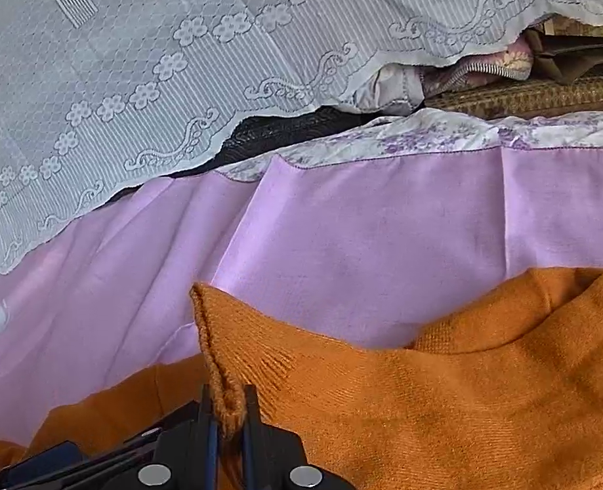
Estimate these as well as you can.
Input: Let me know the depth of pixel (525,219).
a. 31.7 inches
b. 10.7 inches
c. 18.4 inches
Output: b. 10.7 inches
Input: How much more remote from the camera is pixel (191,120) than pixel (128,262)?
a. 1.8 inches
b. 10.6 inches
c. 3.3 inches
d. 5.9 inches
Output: d. 5.9 inches
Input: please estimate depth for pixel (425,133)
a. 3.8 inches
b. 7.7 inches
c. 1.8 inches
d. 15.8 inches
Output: d. 15.8 inches
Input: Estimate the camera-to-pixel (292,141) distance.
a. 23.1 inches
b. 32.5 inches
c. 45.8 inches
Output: a. 23.1 inches
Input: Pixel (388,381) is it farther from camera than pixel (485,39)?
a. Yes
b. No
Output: b. No
